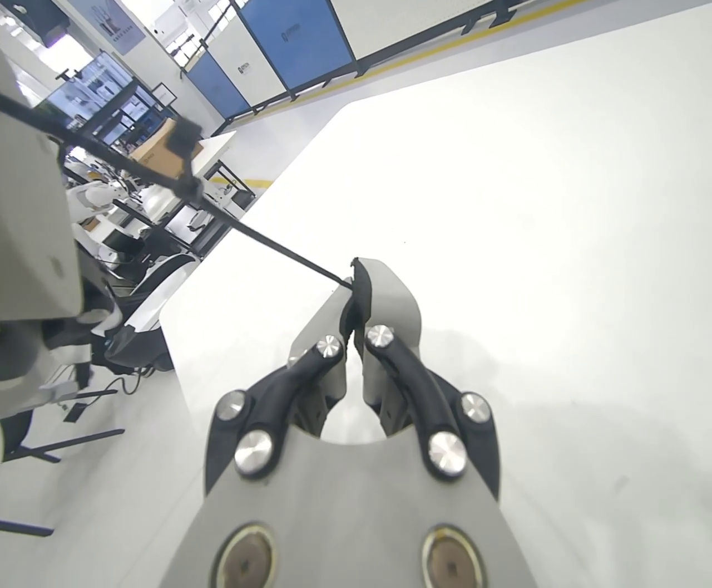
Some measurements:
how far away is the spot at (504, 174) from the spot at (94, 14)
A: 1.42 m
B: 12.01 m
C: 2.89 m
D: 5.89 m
D: 5.89 m
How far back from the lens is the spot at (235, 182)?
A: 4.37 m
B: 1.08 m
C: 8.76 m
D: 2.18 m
D: 2.18 m
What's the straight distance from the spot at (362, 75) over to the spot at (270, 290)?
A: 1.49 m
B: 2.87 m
B: 2.87 m
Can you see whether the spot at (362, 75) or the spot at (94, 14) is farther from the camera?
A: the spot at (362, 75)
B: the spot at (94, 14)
B: the spot at (94, 14)
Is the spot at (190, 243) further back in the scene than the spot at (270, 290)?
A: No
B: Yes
B: Yes
